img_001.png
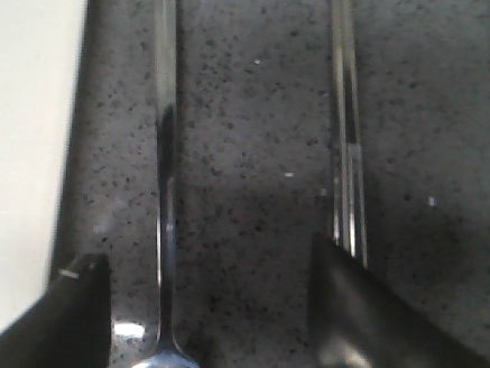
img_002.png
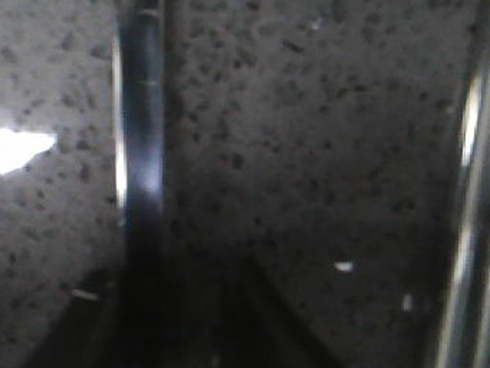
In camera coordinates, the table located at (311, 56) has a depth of 121 mm.
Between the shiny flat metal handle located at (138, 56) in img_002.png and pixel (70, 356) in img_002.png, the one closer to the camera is pixel (70, 356) in img_002.png.
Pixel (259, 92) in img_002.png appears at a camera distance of 121 mm.
